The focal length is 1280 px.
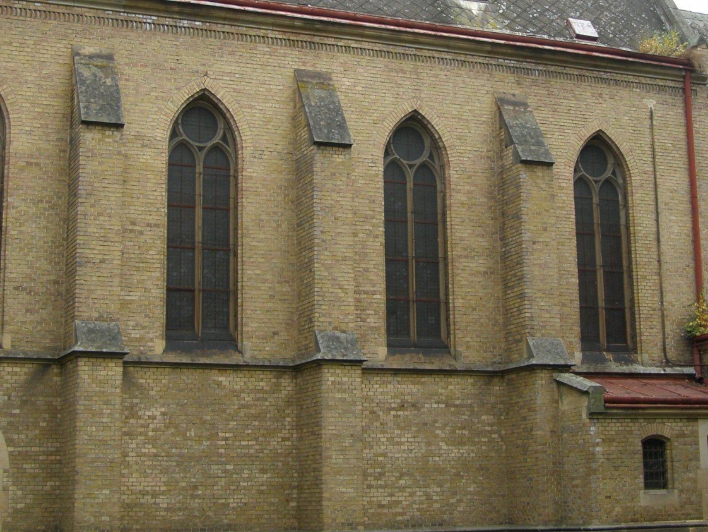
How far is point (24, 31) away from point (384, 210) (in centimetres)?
674

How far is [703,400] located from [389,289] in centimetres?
559

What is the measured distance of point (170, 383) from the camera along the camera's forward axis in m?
20.0

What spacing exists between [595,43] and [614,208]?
3380 millimetres

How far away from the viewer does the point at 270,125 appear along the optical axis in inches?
849

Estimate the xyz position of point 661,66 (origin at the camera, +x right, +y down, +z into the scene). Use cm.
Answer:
(600, -388, 2476)

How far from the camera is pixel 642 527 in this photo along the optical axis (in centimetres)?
2086

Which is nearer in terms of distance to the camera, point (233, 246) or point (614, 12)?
point (233, 246)

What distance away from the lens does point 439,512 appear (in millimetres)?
21410

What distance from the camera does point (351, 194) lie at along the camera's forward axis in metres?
21.1

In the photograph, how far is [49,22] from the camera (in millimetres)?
20472

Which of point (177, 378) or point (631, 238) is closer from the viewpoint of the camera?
point (177, 378)

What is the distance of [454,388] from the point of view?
21.9 m

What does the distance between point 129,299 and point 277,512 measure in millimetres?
4085

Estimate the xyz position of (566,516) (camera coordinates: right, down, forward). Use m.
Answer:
(3.46, 4.07, 21.14)

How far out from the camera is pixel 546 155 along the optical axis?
22.6m

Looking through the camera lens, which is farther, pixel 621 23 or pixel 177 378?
pixel 621 23

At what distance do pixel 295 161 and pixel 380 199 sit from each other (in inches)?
65.3

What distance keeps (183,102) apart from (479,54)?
5.75m

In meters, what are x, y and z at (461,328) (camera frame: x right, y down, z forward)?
(1.86, 1.07, 22.28)

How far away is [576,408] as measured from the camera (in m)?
21.1
